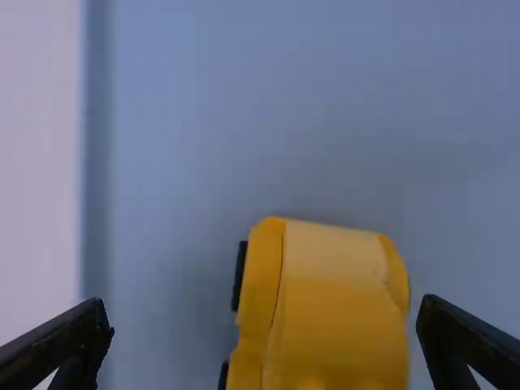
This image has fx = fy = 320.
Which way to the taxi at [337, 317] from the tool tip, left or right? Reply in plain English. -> Aligning the TCP with the taxi at [337, 317] requires a shift to the right.
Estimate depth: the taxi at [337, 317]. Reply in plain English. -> As far as I can tell, the taxi at [337, 317] is 8.2cm from the camera.
